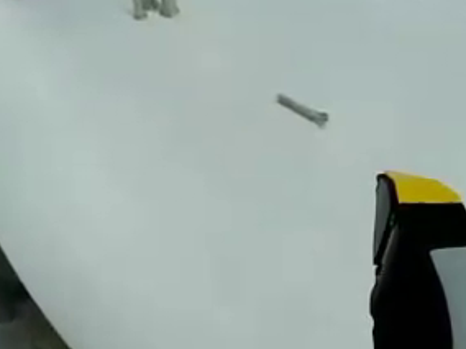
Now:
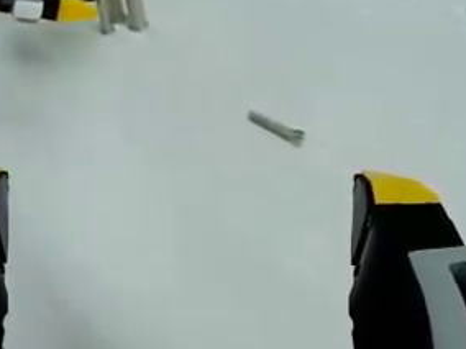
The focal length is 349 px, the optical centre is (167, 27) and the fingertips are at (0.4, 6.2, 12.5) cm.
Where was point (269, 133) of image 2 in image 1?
[296, 115]
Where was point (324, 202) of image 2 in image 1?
[344, 180]
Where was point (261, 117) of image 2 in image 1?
[289, 99]
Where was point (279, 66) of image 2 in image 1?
[303, 55]
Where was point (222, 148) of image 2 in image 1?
[252, 127]
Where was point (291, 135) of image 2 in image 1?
[316, 117]
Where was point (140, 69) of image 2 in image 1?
[170, 52]
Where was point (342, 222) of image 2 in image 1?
[364, 219]
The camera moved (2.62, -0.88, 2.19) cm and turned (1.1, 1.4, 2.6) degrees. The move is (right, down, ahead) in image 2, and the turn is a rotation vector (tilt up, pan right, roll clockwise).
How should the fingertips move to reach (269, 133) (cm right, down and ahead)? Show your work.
Same point in image 1: (296, 115)
Lens distortion: too large to triangulate
Depth by eye ≈ 26.3 cm
Right of the camera ≈ 8.2 cm
Down from the camera ≈ 8.6 cm
From the fingertips = (right, down, depth) − fingertips = (8.2, 8.6, 26.3) − (0.4, 6.2, 12.5) = (7.8, 2.4, 13.8) cm
If I closed now, would that point be between the fingertips? no
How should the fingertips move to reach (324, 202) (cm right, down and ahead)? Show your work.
Same point in image 1: (344, 180)
Lens distortion: too large to triangulate
Depth by eye ≈ 19.9 cm
Right of the camera ≈ 10.7 cm
Down from the camera ≈ 12.0 cm
From the fingertips = (right, down, depth) − fingertips = (10.7, 12.0, 19.9) − (0.4, 6.2, 12.5) = (10.3, 5.8, 7.4) cm
If I closed now, would that point be between the fingertips? no
